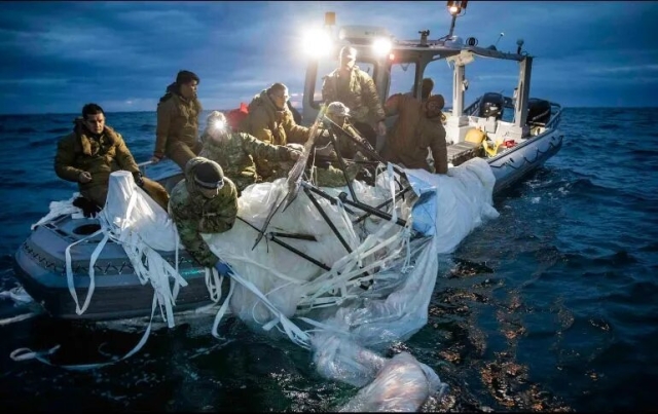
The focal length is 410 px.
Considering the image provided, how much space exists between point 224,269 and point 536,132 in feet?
41.5

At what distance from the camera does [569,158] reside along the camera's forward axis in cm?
1755

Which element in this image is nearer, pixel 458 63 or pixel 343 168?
pixel 343 168

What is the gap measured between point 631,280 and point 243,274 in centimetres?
588

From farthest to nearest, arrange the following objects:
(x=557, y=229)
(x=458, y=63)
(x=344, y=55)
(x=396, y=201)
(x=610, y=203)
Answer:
(x=458, y=63), (x=610, y=203), (x=557, y=229), (x=344, y=55), (x=396, y=201)

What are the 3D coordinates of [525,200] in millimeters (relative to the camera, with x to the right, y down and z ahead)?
(5066, -159, 10570)

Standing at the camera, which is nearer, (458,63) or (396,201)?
(396,201)

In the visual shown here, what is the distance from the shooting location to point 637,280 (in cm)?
630

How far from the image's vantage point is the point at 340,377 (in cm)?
406

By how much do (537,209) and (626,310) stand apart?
4725 millimetres

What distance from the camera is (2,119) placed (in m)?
64.2

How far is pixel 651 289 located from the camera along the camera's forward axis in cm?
605

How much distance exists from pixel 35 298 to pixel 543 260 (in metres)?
7.35

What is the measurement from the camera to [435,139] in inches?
280

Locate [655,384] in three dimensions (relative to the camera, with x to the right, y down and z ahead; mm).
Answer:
(3256, 1774, 4098)

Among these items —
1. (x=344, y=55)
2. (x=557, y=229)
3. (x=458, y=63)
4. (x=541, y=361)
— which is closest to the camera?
(x=541, y=361)

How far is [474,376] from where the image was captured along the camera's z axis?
413 cm

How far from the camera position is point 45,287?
4172 millimetres

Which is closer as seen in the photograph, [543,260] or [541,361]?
[541,361]

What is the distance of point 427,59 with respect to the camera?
8.53 metres

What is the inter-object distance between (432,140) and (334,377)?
452 cm

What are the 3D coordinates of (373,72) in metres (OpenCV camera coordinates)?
(0.89, -2.69, 8.20)

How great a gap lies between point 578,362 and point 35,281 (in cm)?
581
